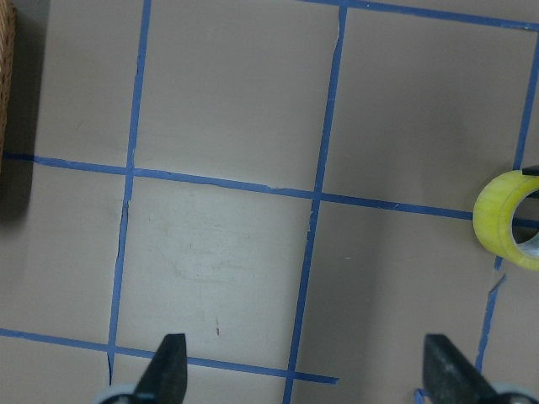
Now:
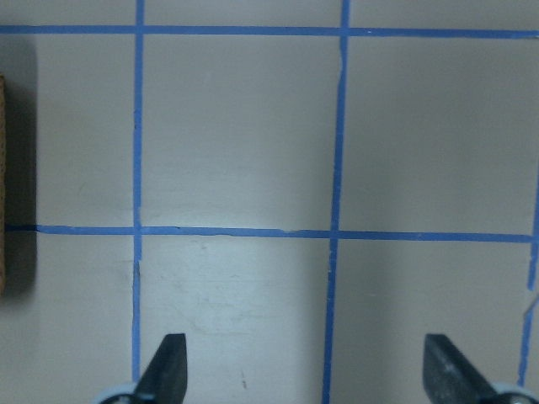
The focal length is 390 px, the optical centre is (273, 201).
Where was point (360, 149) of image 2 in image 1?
[352, 117]
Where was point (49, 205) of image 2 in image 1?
[47, 138]
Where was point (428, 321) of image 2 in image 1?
[397, 289]
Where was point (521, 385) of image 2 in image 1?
[478, 358]
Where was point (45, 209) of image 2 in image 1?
[44, 141]
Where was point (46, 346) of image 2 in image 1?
[31, 273]
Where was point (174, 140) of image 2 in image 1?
[174, 89]
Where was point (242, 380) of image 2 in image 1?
[215, 325]
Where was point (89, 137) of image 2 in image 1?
[93, 76]
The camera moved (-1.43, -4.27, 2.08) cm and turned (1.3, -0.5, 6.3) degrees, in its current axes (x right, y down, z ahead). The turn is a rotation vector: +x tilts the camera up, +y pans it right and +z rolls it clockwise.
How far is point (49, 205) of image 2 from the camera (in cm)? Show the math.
Same point in image 1: (47, 138)
Lens distortion: small
Without the rotation = (47, 138) rotated by (-1.3, 0.5, -6.3) degrees = (47, 172)
Shift in y = 172 - 205 = -33 px
Pixels from centre = 172 - 201 = -29 px
Depth = (focal length * move down - pixels from centre * move ahead) / shift = (390 * (-4.27) - (-29) * 2.08) / (-33) = (-1665.3 - (-60.32)) / (-33) = -1604.98 / (-33) = 48.6 cm
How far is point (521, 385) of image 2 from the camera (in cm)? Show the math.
Same point in image 1: (478, 358)
Lens distortion: small
Without the rotation = (478, 358) rotated by (-1.3, 0.5, -6.3) degrees = (501, 345)
Shift in y = 345 - 385 = -40 px
Pixels from centre = 345 - 201 = 144 px
Depth = (focal length * move down - pixels from centre * move ahead) / shift = (390 * (-4.27) - 144 * 2.08) / (-40) = (-1665.3 - 299.52) / (-40) = -1964.82 / (-40) = 49.1 cm
